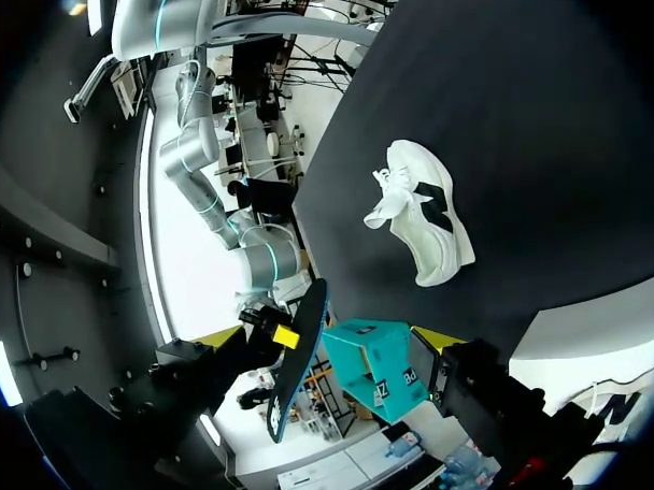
Camera distance of the spot at pixel x=313, y=407? Answer in a sentence.
Answer:
Along the camera's viewing axis, the spot at pixel x=313, y=407 is 265 cm out.
Quick one: depth of the spot at pixel x=451, y=421? Answer in a sentence.
Answer:
The spot at pixel x=451, y=421 is at a depth of 147 cm.
Find the depth of the spot at pixel x=164, y=141. Answer in a sentence.
Answer:
The spot at pixel x=164, y=141 is at a depth of 320 cm.
Is the spot at pixel x=244, y=109 nearer the camera than the spot at pixel x=469, y=243, or is it the reverse? Answer in a sentence.
Answer:
When the spot at pixel x=244, y=109 and the spot at pixel x=469, y=243 are compared by distance to the camera, the closer is the spot at pixel x=469, y=243.
Compare the depth of the spot at pixel x=439, y=219 and the spot at pixel x=315, y=116. Which is farther? Answer in a sentence.
Answer:
Of the spot at pixel x=439, y=219 and the spot at pixel x=315, y=116, the camera is farther from the spot at pixel x=315, y=116.
How far do you reckon the spot at pixel x=313, y=407 is from the spot at pixel x=451, y=421? Answer in a sentence.
Answer:
The spot at pixel x=451, y=421 lies at a distance from the spot at pixel x=313, y=407 of about 194 cm.
